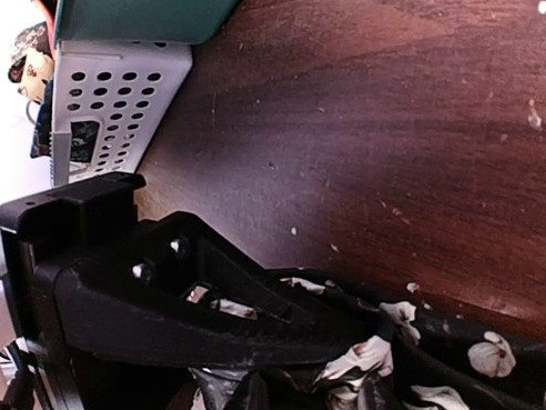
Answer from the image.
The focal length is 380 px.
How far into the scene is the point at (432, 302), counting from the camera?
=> 9.1 centimeters.
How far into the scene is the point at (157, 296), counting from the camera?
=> 9.2 centimeters.
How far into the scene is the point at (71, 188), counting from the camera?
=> 11.4 centimeters.
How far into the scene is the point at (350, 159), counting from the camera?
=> 11.4 centimeters.
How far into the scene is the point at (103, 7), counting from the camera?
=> 13.6 centimeters.
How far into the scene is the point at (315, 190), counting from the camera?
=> 12.9 centimeters.
